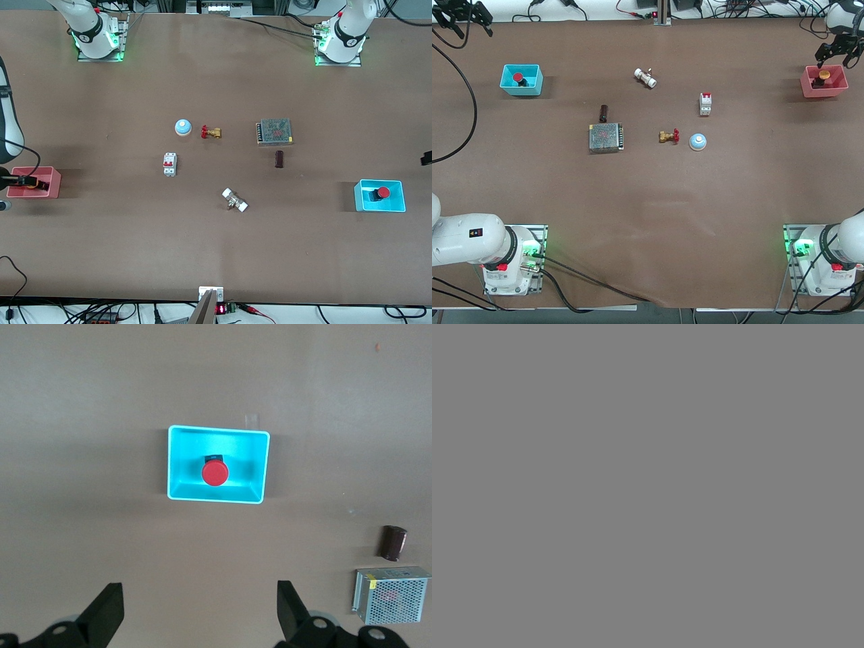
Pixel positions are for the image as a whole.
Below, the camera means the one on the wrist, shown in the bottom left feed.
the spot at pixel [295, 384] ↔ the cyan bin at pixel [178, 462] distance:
9.0 in
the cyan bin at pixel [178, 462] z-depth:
17.1 in
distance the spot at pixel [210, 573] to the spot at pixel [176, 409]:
12.1 in
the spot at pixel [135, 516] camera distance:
18.4 in
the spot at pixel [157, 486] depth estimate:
18.0 in
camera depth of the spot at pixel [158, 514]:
18.4 in
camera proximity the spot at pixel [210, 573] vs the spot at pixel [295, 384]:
the spot at pixel [295, 384]
